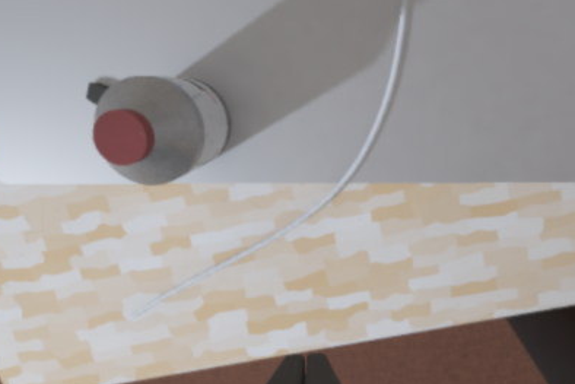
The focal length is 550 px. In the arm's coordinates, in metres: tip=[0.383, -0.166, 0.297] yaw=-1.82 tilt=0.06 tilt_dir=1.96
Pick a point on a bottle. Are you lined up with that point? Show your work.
Bottle: at (159, 127)
Where the gripper would land: (335, 198)
Offset right in the picture ≈ -0.095 m
Offset up in the picture ≈ 0.067 m
Picture right, in the arm's axes = (cos(yaw), sin(yaw)) = (cos(-1.82), sin(-1.82)) = (-0.247, -0.969)
Picture up, in the arm's axes = (-sin(yaw), cos(yaw)) = (0.969, -0.247)
Move = offset right × picture right + offset up × picture up = -0.095 × (-0.247, -0.969) + 0.067 × (0.969, -0.247) = (0.088, 0.076) m
Goal = tip + move = (0.383, -0.166) + (0.088, 0.076) = (0.471, -0.090) m
Length of the move = √(0.088² + 0.076²) = 0.116 m
Lined up (within 0.02 m)? 0.116 ≥ 0.02, so no
